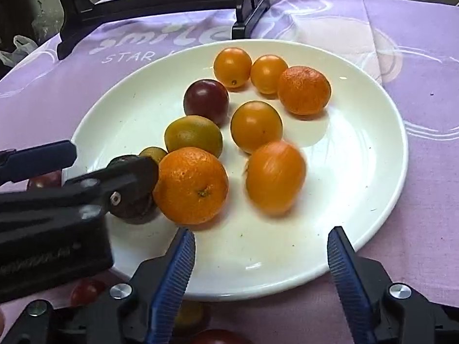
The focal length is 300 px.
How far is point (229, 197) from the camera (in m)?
0.200
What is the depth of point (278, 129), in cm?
20.9
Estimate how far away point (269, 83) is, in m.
0.259
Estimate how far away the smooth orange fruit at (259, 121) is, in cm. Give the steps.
Real size ≈ 3.6 cm
Endpoints: (231, 135), (278, 113)
Apparent size = √((278 - 231)² + (135 - 113)²) = 52 px
Depth = focal length · real size / apparent size = 300 · 3.6 / 52 = 20.8 cm
